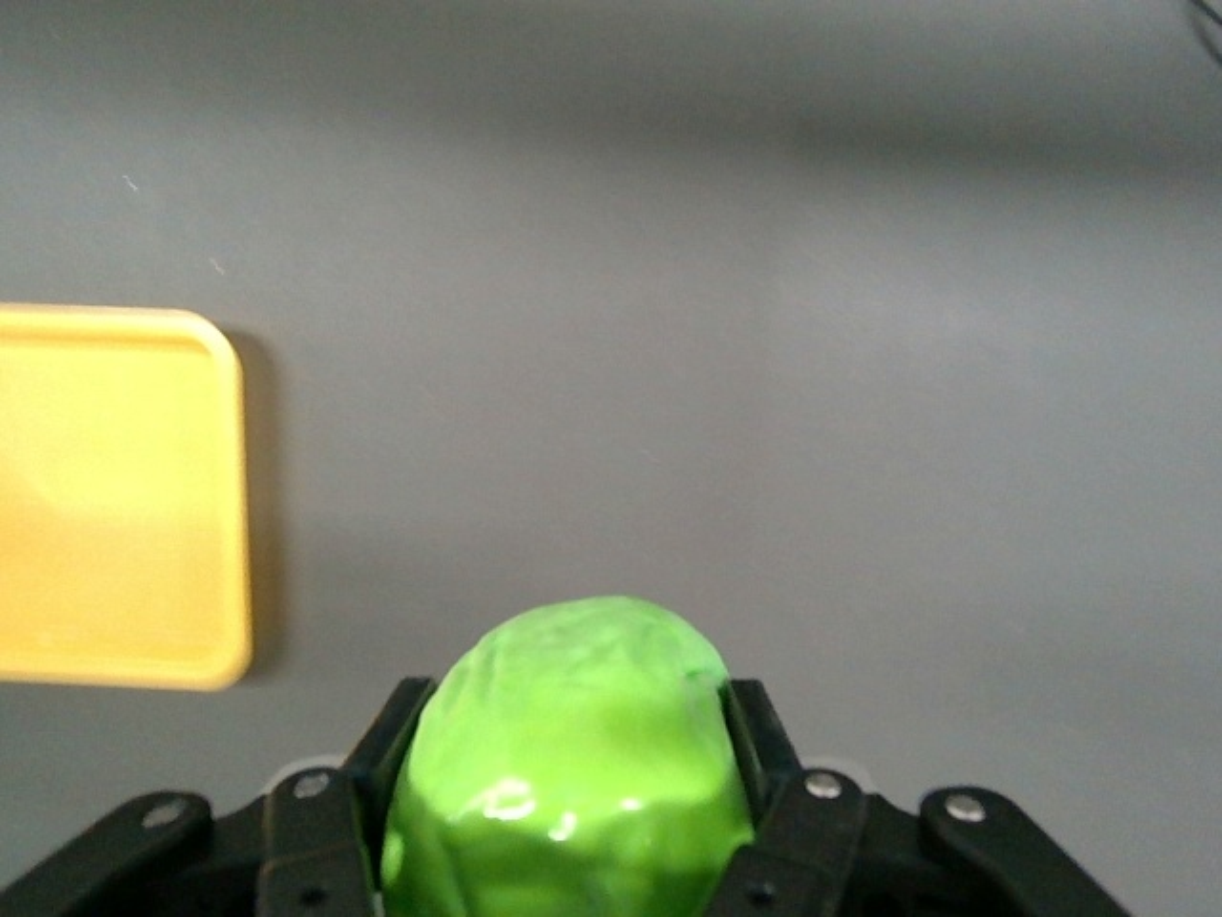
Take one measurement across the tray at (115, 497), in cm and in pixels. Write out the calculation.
Actual span ≈ 27.6 cm
Opposite edges: (126, 310), (126, 684)
Span in pixels = 684 - 310 = 374 px
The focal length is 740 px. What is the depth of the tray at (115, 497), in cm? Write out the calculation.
Distance from the camera = focal length · actual span / span in pixels = 740 · 27.6 / 374 = 54.6 cm
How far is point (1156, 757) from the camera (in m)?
0.543
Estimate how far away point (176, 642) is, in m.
0.551
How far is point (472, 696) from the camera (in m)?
0.131
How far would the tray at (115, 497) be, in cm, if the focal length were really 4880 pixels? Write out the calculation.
Distance from the camera = focal length · actual span / span in pixels = 4880 · 27.6 / 374 = 360.1 cm
